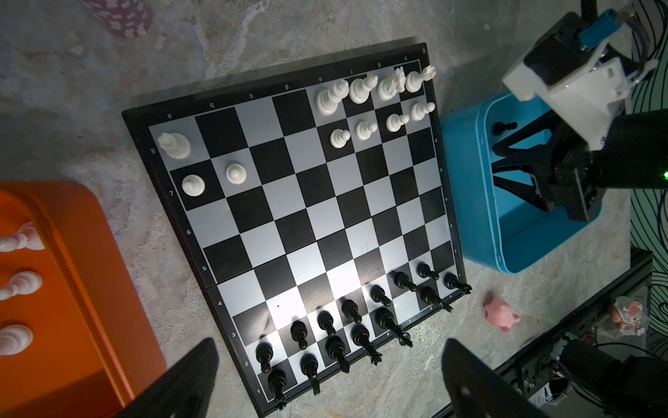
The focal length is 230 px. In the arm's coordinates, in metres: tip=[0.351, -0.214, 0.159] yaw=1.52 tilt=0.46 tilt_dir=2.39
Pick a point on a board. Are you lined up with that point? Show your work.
Board: at (332, 218)
Spot straight below the gripper: (282, 256)
Gap right in the image ≈ 0.049 m
Gap up in the image ≈ 0.032 m
Image right, in the arm's axes = (cos(yaw), sin(yaw)) = (cos(1.52), sin(1.52)) = (0.051, 0.999)
Image up, in the arm's axes = (-sin(yaw), cos(yaw)) = (-0.999, 0.051)
Move = gap right · image right + gap up · image up = 0.049 · (0.051, 0.999) + 0.032 · (-0.999, 0.051) = (-0.029, 0.051) m
Target = tip + move = (0.351, -0.214) + (-0.029, 0.051) = (0.322, -0.163) m
Distance to move = √((-0.029)² + 0.051²) = 0.059 m
Lined up (within 0.02 m)? 0.059 ≥ 0.02, so no
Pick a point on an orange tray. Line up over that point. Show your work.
Orange tray: at (91, 360)
Spot straight below the gripper: (282, 256)
Gap right in the image ≈ -0.158 m
Gap up in the image ≈ -0.071 m
Image right, in the arm's axes = (cos(yaw), sin(yaw)) = (cos(1.52), sin(1.52)) = (0.051, 0.999)
Image up, in the arm's axes = (-sin(yaw), cos(yaw)) = (-0.999, 0.051)
Move = gap right · image right + gap up · image up = -0.158 · (0.051, 0.999) + (-0.071) · (-0.999, 0.051) = (0.063, -0.161) m
Target = tip + move = (0.351, -0.214) + (0.063, -0.161) = (0.414, -0.375) m
Distance to move = √(0.063² + (-0.161)²) = 0.173 m
Already lined up (within 0.02 m)? 0.173 ≥ 0.02, so no
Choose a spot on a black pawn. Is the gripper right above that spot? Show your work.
Black pawn: at (360, 333)
Spot straight below the gripper: (282, 256)
Gap right in the image ≈ 0.078 m
Gap up in the image ≈ -0.083 m
Image right, in the arm's axes = (cos(yaw), sin(yaw)) = (cos(1.52), sin(1.52)) = (0.051, 0.999)
Image up, in the arm's axes = (-sin(yaw), cos(yaw)) = (-0.999, 0.051)
Move = gap right · image right + gap up · image up = 0.078 · (0.051, 0.999) + (-0.083) · (-0.999, 0.051) = (0.087, 0.074) m
Target = tip + move = (0.351, -0.214) + (0.087, 0.074) = (0.438, -0.140) m
Distance to move = √(0.087² + 0.074²) = 0.114 m
Lined up (within 0.02 m)? 0.114 ≥ 0.02, so no
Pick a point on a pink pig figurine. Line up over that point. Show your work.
Pink pig figurine: at (502, 318)
Spot straight below the gripper: (282, 256)
Gap right in the image ≈ 0.297 m
Gap up in the image ≈ -0.110 m
Image right, in the arm's axes = (cos(yaw), sin(yaw)) = (cos(1.52), sin(1.52)) = (0.051, 0.999)
Image up, in the arm's axes = (-sin(yaw), cos(yaw)) = (-0.999, 0.051)
Move = gap right · image right + gap up · image up = 0.297 · (0.051, 0.999) + (-0.110) · (-0.999, 0.051) = (0.125, 0.291) m
Target = tip + move = (0.351, -0.214) + (0.125, 0.291) = (0.476, 0.077) m
Distance to move = √(0.125² + 0.291²) = 0.317 m
Already lined up (within 0.02 m)? 0.317 ≥ 0.02, so no
